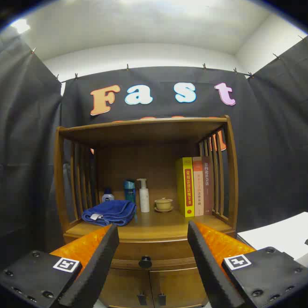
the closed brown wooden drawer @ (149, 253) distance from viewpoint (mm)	379
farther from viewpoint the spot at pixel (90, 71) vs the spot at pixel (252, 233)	spot at pixel (90, 71)
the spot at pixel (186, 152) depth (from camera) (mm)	824
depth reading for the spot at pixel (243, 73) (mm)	1518
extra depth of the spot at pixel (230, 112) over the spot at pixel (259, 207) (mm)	257
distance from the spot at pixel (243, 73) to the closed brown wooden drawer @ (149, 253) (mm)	2322
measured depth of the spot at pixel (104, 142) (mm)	688
